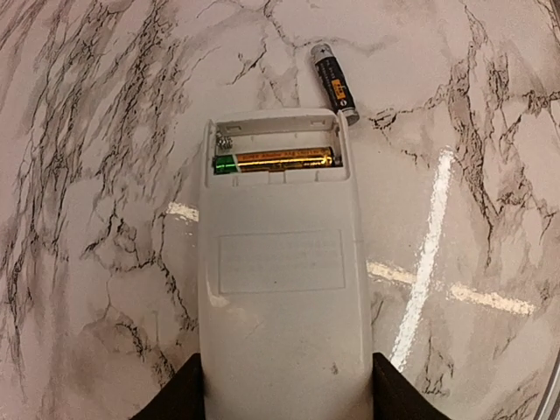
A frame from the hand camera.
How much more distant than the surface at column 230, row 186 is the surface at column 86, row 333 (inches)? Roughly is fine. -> 1 in.
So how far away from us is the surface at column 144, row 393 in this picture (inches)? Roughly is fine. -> 4 in.
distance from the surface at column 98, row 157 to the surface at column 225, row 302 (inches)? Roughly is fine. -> 4 in.
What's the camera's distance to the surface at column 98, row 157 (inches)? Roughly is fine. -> 5 in.
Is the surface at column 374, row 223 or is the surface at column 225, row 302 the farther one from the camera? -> The surface at column 374, row 223.
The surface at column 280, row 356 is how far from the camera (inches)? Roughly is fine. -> 3 in.
